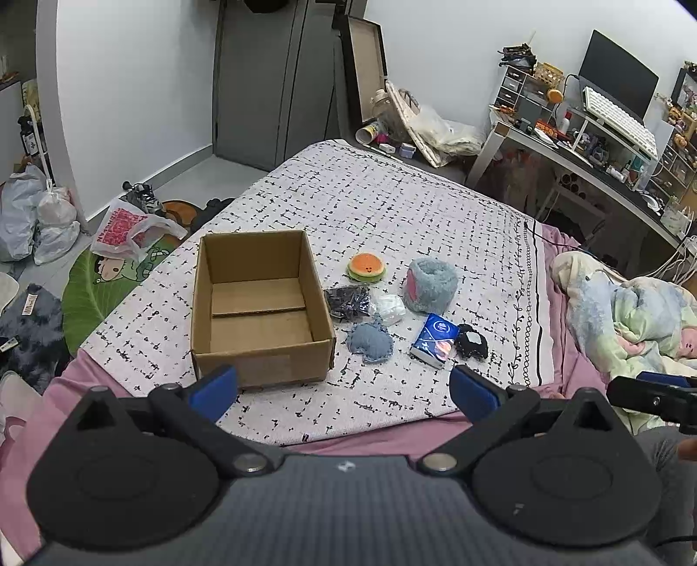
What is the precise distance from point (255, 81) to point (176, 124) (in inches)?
17.22

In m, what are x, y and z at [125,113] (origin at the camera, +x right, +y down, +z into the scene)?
(-0.907, -0.730, 0.956)

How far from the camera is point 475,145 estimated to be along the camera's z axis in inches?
35.64

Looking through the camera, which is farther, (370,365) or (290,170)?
(290,170)

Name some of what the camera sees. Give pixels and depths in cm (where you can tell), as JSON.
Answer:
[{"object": "crumpled pastel blanket", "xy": [627, 313]}, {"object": "cluttered desk", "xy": [588, 148], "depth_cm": 81.3}, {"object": "fuzzy blue-grey cylinder", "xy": [428, 285], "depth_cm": 45.1}, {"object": "blue tissue pack", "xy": [434, 340], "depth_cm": 42.3}, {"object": "orange-and-green round plush", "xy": [367, 267], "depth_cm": 50.7}]

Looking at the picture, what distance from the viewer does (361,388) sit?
389 mm

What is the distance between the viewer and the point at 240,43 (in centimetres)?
116.6

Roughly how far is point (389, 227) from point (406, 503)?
1.997ft

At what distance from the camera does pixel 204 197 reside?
135.9cm

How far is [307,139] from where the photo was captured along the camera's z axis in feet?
4.646

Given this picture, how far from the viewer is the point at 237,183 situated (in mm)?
1479

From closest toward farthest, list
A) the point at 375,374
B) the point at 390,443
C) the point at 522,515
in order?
the point at 522,515 → the point at 390,443 → the point at 375,374

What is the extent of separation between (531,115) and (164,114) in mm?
1466

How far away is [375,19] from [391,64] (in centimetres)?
21.2

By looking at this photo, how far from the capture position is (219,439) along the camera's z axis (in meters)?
0.066

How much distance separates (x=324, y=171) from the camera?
0.741m

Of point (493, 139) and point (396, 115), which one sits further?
point (396, 115)

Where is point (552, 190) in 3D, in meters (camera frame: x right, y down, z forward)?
(0.759, -0.366, 0.971)
